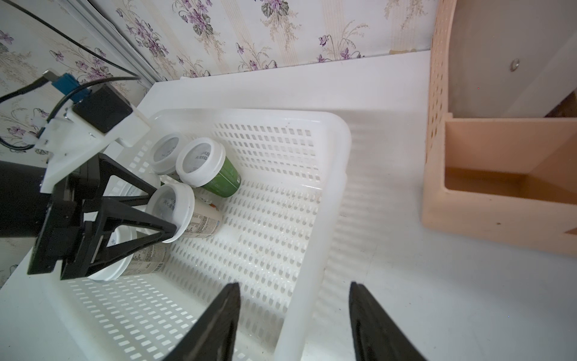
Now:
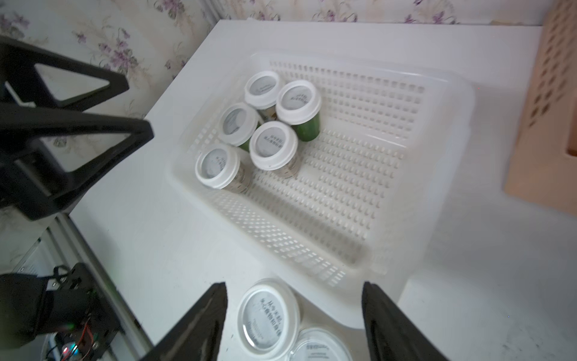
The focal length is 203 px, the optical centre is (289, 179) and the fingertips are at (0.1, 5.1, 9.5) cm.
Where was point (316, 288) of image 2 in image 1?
out of view
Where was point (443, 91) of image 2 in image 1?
[326, 132]
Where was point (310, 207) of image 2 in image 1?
[229, 277]
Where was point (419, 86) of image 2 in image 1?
[305, 129]
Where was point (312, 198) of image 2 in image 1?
[231, 265]
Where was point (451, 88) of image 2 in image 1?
[330, 128]
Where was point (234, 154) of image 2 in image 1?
[129, 233]
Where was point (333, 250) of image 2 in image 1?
[253, 331]
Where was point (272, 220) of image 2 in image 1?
[185, 303]
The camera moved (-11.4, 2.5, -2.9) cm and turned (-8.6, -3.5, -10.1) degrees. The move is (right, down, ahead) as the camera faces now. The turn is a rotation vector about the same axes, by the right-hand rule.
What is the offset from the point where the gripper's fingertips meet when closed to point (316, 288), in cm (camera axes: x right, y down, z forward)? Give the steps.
Same point in image 1: out of view, so can't triangulate
Estimated depth ≈ 18.2 cm
Right of the camera ≈ 2.5 cm
Down from the camera ≈ 9.1 cm
From the fingertips = (right, down, depth) - fingertips = (2.5, 9.1, 18.2) - (0.1, 5.1, 9.5) = (2.4, 4.0, 8.7) cm
Between the fingers? no
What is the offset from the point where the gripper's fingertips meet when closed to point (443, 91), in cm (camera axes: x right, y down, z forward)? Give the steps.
Same point in image 1: (326, 132)
Lens distortion: small
With the camera's turn undone = (326, 132) rotated by (8.6, 3.5, 10.1) degrees = (352, 107)
Shift in x = 352 - 443 = -91 px
Pixels from centre = 352 - 289 = 63 px
Depth = (focal length * move right - pixels from centre * move ahead) / shift = (203 * (-11.4) - 63 * (-2.9)) / (-91) = (-2314.2 - (-182.7)) / (-91) = -2131.5 / (-91) = 23.4 cm
Right of the camera ≈ 17.8 cm
Down from the camera ≈ -9.5 cm
From the fingertips = (right, down, depth) - fingertips = (17.8, -9.5, 23.4) - (0.1, 5.1, 9.5) = (17.7, -14.6, 13.9) cm
Between the fingers? no
